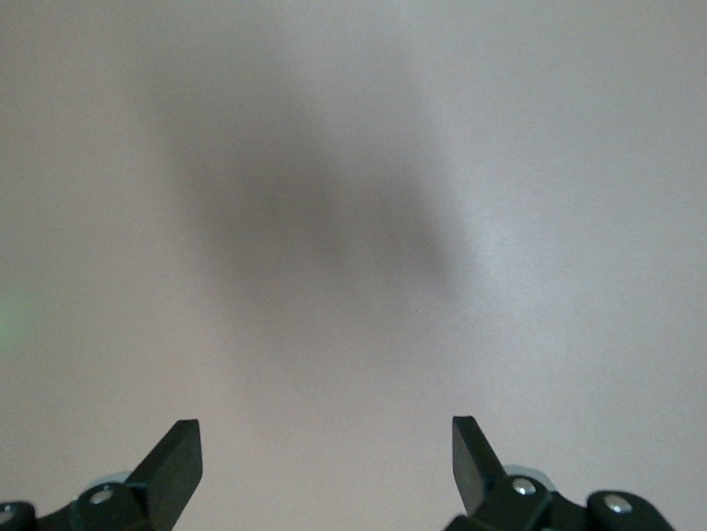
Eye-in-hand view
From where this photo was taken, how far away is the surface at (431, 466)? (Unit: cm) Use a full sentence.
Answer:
The distance from the camera to the surface at (431, 466) is 41.1 centimeters.
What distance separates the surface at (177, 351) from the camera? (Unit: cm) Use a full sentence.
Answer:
The estimated depth of the surface at (177, 351) from the camera is 45.6 centimeters.
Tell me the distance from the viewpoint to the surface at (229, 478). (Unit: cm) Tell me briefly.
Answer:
The depth at the surface at (229, 478) is 45.7 centimeters.
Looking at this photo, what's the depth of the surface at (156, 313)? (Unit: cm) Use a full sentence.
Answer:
Judging by eye, the surface at (156, 313) is 45.7 centimeters from the camera.
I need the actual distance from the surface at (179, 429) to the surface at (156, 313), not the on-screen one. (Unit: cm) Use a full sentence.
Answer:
The actual distance between the surface at (179, 429) and the surface at (156, 313) is close to 35.6 centimeters.
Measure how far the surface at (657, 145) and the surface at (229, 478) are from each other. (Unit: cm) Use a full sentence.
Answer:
The segment joining the surface at (657, 145) and the surface at (229, 478) has a length of 51.6 centimeters.
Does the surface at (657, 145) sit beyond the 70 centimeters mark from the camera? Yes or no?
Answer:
no
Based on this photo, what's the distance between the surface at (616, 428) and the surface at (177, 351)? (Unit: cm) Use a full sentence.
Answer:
The actual distance between the surface at (616, 428) and the surface at (177, 351) is close to 43.2 centimeters.
